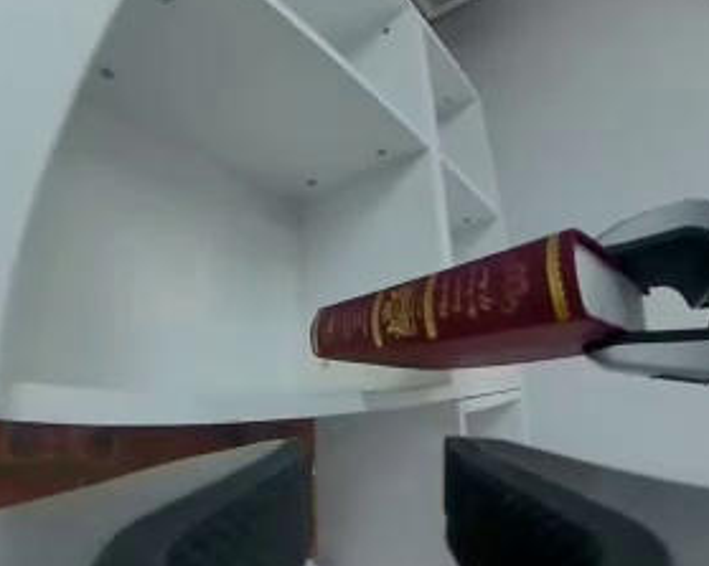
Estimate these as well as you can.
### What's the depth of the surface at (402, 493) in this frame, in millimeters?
439 millimeters.

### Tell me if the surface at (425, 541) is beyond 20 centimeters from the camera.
Yes.

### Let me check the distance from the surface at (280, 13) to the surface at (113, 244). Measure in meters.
0.290 meters.

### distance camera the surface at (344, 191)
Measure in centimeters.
57.0 centimeters.

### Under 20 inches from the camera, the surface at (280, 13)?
Yes.

